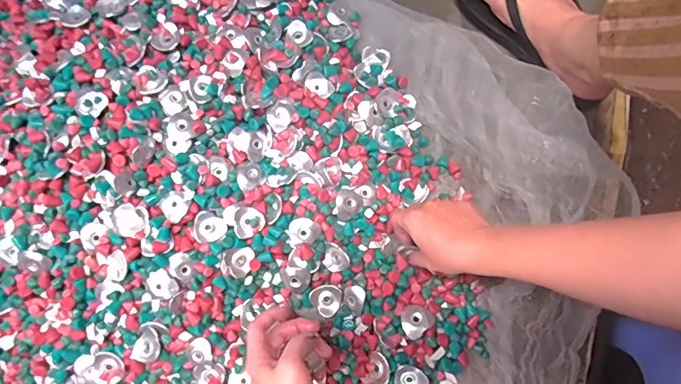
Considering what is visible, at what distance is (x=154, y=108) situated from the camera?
20.54 inches

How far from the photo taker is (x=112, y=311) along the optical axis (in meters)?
0.498

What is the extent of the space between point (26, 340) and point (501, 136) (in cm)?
56.5

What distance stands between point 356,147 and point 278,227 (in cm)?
13.1

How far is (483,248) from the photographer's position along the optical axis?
1.361 ft

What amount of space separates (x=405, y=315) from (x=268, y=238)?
176 millimetres

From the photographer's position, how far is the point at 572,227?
1.193 ft

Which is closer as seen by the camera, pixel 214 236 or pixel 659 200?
pixel 214 236

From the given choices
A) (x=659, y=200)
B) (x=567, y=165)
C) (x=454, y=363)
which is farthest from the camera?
(x=659, y=200)

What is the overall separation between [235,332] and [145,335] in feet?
0.317

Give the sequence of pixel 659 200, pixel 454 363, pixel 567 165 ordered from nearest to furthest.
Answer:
pixel 567 165 → pixel 454 363 → pixel 659 200

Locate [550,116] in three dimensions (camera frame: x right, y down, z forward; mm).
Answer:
(215, -77, 466)

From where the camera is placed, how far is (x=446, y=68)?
1.706ft

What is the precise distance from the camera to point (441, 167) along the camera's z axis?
0.556m

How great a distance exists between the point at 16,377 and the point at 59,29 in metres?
0.409

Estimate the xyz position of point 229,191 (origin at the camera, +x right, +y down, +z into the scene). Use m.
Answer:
(-0.125, 0.000, 0.517)

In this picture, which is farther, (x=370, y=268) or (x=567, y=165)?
(x=370, y=268)

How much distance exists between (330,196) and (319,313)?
13.4 centimetres

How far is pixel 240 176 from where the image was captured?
0.522m

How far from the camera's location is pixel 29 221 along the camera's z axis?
1.612ft

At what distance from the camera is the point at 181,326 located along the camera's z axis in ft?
1.650

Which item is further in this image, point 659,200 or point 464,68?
point 659,200

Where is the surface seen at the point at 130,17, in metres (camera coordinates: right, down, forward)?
(-0.253, -0.210, 0.550)
